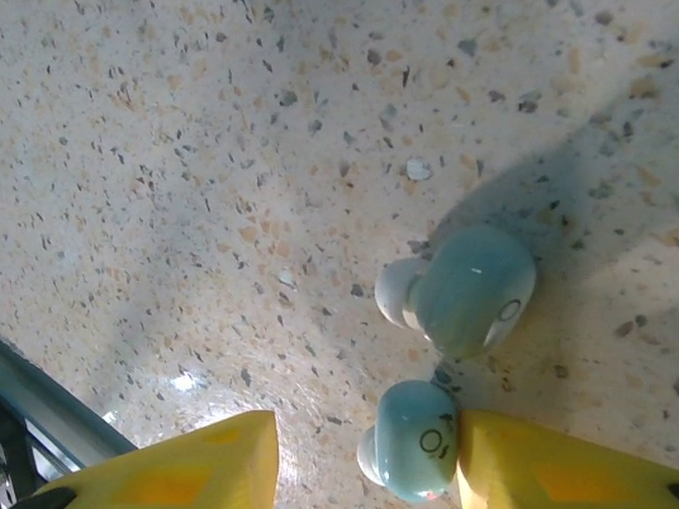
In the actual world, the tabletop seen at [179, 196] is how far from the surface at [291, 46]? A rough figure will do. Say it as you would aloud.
Fifty-two millimetres
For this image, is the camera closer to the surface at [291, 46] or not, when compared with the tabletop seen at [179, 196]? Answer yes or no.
Yes
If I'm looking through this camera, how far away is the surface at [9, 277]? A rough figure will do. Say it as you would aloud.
Two hundred nine millimetres
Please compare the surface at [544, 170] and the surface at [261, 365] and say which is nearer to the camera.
The surface at [544, 170]
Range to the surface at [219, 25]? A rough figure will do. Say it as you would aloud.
One hundred millimetres
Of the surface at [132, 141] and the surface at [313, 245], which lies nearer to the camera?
The surface at [313, 245]
